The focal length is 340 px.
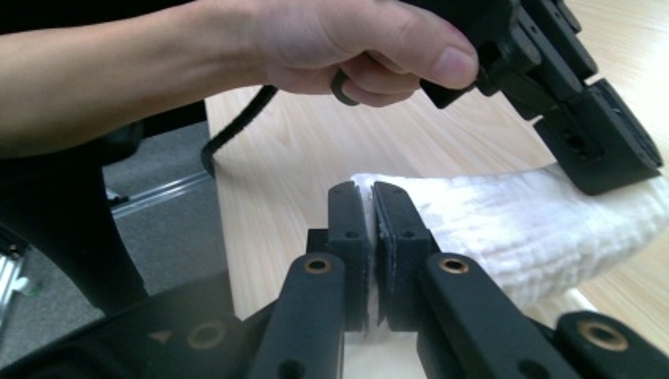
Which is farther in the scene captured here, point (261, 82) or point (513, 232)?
point (261, 82)

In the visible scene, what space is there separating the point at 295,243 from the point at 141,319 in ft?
0.863

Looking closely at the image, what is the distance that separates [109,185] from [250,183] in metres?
1.377

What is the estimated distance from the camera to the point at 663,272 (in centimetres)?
19.4

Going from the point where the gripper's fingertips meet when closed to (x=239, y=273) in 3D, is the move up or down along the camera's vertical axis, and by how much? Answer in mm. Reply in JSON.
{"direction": "down", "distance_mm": 51}

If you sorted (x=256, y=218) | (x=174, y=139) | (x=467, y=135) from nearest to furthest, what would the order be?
1. (x=256, y=218)
2. (x=467, y=135)
3. (x=174, y=139)

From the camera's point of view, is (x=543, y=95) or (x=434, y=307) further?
(x=543, y=95)

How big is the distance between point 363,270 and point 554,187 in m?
0.099

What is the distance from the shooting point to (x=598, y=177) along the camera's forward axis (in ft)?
0.385

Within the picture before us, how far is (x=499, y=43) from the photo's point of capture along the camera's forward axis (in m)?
0.114

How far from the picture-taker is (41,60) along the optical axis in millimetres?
202

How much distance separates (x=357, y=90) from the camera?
0.192 metres

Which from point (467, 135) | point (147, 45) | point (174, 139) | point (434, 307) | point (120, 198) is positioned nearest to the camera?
point (434, 307)

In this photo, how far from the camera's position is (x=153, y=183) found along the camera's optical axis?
1355mm

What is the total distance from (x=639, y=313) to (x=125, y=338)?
38.6 cm

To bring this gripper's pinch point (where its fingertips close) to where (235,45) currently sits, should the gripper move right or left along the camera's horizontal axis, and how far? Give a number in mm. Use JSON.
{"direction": "left", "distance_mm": 61}

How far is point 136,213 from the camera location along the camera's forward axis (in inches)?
49.31

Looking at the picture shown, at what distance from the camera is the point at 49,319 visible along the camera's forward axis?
1002mm

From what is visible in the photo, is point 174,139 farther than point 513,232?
Yes

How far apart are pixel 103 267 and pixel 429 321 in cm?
43.1

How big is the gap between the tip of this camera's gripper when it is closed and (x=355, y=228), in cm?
3.1

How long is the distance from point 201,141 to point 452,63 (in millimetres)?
1540

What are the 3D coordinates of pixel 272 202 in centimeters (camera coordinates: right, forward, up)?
(-4.9, 27.5, -1.1)

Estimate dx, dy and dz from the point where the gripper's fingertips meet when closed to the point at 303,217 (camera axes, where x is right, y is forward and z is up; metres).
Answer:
(-0.032, 0.147, -0.015)

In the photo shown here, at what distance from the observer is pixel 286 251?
24.0 centimetres

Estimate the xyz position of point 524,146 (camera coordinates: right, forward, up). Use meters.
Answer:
(0.156, 0.279, 0.035)

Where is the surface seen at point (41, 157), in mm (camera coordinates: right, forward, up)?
(-226, 264, 25)
